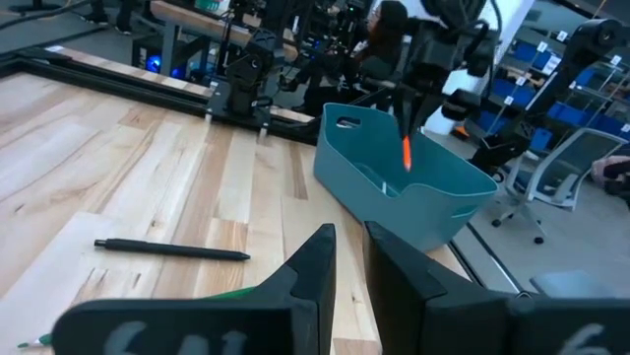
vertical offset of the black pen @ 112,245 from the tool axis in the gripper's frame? Down 10.4 cm.
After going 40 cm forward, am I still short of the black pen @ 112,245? No.
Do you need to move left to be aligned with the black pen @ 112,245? Yes.
